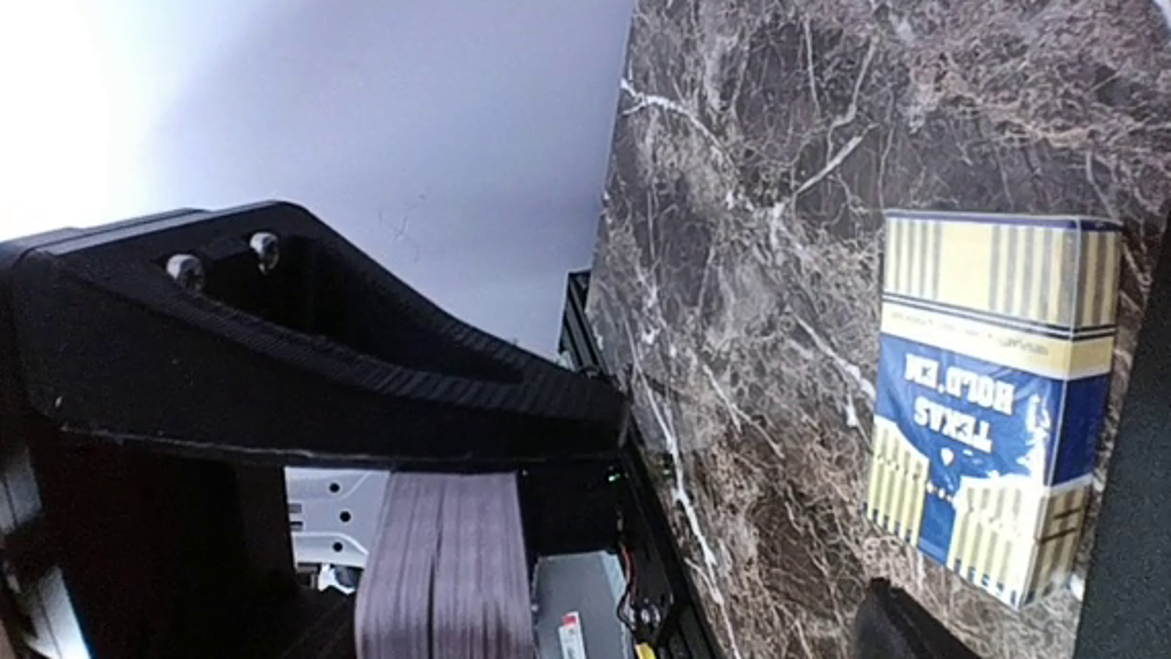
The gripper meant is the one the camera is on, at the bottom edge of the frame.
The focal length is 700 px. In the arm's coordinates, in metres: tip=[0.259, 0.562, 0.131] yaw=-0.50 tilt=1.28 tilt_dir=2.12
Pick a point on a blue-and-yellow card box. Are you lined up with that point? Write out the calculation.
Blue-and-yellow card box: pixel (997, 302)
Going straight down, the gripper lands at: (1099, 506)
Error right in the image ≈ -0.019 m
Error up in the image ≈ 0.048 m
Image right, in the arm's axes = (cos(yaw), sin(yaw)) = (cos(-0.50), sin(-0.50)) = (0.878, -0.479)
Image up, in the arm's axes = (-sin(yaw), cos(yaw)) = (0.479, 0.878)
Move = error right × image right + error up × image up = -0.019 × (0.878, -0.479) + 0.048 × (0.479, 0.878) = (0.006, 0.051) m
Target = tip + move = (0.259, 0.562) + (0.006, 0.051) = (0.265, 0.613) m
Length of the move = √(0.006² + 0.051²) = 0.051 m
Lined up (within 0.02 m)? 0.051 ≥ 0.02, so no
